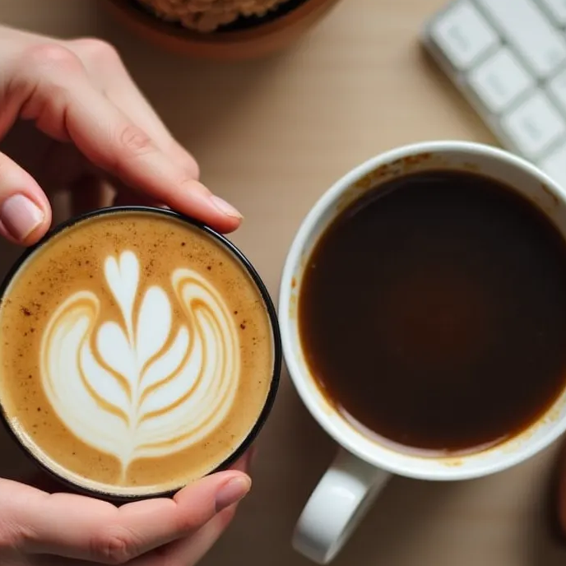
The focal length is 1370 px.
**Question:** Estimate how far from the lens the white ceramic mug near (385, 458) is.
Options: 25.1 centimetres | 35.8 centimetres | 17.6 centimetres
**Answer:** 35.8 centimetres

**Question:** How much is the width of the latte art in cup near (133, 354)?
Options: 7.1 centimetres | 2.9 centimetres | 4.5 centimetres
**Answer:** 7.1 centimetres

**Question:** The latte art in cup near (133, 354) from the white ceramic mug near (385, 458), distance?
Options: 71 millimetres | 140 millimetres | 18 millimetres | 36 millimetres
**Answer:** 71 millimetres

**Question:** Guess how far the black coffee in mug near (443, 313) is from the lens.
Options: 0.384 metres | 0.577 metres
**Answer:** 0.384 metres

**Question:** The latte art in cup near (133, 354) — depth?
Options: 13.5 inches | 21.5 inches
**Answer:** 13.5 inches

